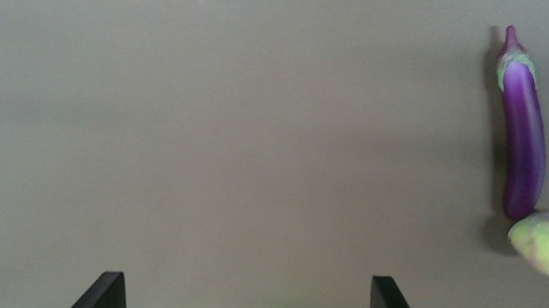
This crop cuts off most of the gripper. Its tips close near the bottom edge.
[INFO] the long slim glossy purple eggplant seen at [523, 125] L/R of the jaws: right
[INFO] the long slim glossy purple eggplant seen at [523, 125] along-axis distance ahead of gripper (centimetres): 32.6
